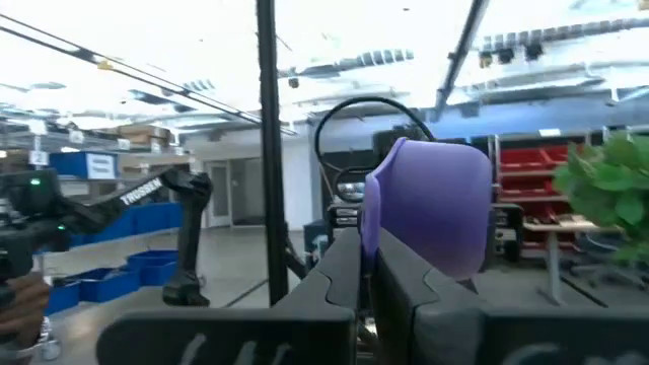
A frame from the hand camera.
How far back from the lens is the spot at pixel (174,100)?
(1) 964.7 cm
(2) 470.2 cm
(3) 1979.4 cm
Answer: (2)
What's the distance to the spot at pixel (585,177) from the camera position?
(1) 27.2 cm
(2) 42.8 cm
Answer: (2)
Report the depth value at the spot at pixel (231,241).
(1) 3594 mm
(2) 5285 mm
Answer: (2)
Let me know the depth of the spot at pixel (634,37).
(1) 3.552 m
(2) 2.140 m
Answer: (1)
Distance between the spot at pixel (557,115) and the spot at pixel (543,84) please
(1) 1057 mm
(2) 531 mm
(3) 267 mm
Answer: (2)
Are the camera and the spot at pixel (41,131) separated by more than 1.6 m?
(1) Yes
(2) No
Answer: (1)
